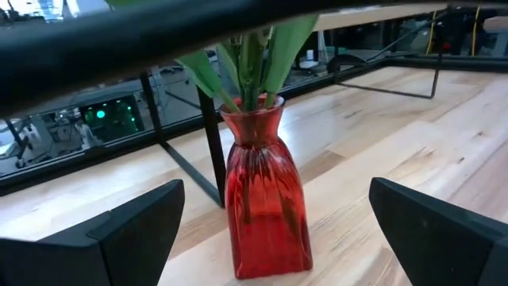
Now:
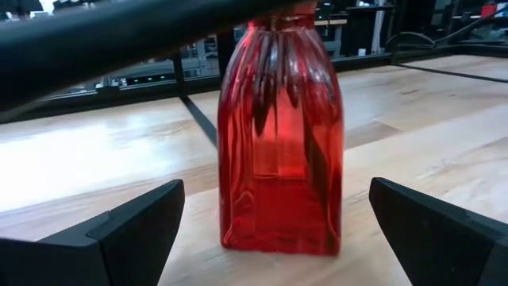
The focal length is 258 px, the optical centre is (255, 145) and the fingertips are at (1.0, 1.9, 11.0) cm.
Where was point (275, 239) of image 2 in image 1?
[270, 265]
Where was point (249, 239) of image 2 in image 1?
[254, 269]
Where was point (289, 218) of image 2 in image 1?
[277, 252]
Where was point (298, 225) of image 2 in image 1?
[284, 254]
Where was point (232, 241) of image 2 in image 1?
[242, 273]
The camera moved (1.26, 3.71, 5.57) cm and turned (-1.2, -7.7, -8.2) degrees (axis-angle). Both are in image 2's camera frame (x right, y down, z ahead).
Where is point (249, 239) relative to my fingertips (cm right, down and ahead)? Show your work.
Same point in image 1: (254, 269)
Lens distortion: small
Without the rotation = (254, 269) rotated by (1.2, 7.7, 8.2) degrees = (271, 264)
Shift in y = 264 - 239 = 25 px
Pixels from centre = 264 - 145 = 119 px
Depth = (focal length * move down - pixels from centre * move ahead) / shift = (258 * 3.71 - 119 * 5.57) / 25 = (957.18 - 662.83) / 25 = 294.35 / 25 = 11.8 cm
Right of the camera = (x - centre x) * depth / focal length = (249 - 255) * 11.8 / 258 = -0.3 cm
Down from the camera = (y - centre y) * depth / focal length = (239 - 145) * 11.8 / 258 = 4.3 cm
Offset = (right, down, depth) - fingertips = (-0.3, 4.3, 11.8) - (1.0, 1.9, 11.0) = (-1.3, 2.4, 0.8) cm
Between the fingers? no
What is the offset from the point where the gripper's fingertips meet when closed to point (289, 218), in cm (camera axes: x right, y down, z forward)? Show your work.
Same point in image 1: (277, 252)
Lens distortion: small
Without the rotation = (277, 252) rotated by (1.2, 7.7, 8.2) degrees = (297, 252)
Shift in y = 252 - 218 = 34 px
Pixels from centre = 252 - 145 = 107 px
Depth = (focal length * move down - pixels from centre * move ahead) / shift = (258 * 3.71 - 107 * 5.57) / 34 = (957.18 - 595.99) / 34 = 361.19 / 34 = 10.6 cm
Right of the camera = (x - centre x) * depth / focal length = (289 - 255) * 10.6 / 258 = 1.4 cm
Down from the camera = (y - centre y) * depth / focal length = (218 - 145) * 10.6 / 258 = 3.0 cm
Offset = (right, down, depth) - fingertips = (1.4, 3.0, 10.6) - (1.0, 1.9, 11.0) = (0.4, 1.1, -0.4) cm
Between the fingers? yes
